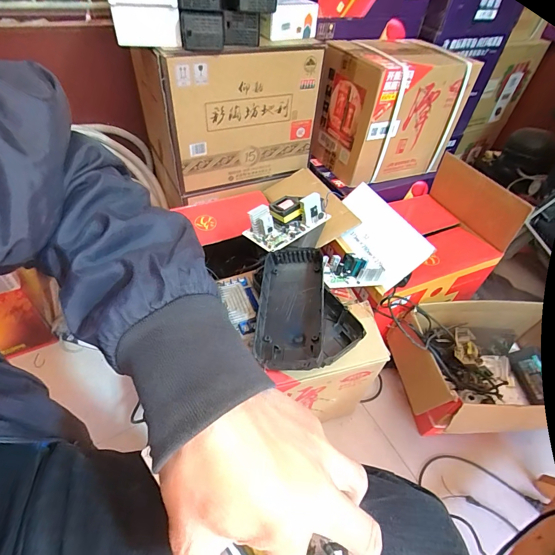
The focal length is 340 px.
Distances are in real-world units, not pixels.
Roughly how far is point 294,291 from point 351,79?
0.535 metres

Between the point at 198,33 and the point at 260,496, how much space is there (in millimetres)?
745

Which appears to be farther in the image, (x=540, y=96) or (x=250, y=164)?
(x=540, y=96)

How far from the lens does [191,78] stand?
2.238 feet

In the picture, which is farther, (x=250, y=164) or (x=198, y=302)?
(x=250, y=164)

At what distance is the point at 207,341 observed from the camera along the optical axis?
0.204 metres

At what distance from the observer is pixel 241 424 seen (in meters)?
0.185

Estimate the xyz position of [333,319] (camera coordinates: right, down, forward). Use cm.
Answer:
(10.3, 7.7, 61.6)

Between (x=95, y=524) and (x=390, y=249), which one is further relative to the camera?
(x=390, y=249)

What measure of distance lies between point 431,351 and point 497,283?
52.7cm

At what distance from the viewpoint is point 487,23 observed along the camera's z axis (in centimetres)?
88.8

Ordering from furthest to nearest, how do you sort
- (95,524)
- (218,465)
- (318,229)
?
(318,229) → (95,524) → (218,465)

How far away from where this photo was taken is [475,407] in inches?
25.55

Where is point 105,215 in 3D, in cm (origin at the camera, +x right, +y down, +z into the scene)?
(-11.4, -4.2, 22.4)

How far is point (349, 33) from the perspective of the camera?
2.705 ft

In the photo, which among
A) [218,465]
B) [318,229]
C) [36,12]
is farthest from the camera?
[36,12]

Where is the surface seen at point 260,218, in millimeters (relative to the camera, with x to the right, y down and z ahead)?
(-34, -119, 681)

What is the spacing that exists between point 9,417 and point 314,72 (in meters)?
0.838

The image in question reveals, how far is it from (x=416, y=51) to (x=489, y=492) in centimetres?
101.0

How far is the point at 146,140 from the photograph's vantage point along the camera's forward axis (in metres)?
0.950

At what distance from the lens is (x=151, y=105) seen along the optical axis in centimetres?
81.9

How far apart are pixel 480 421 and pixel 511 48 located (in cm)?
113.5

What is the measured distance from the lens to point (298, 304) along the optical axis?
1.880 ft
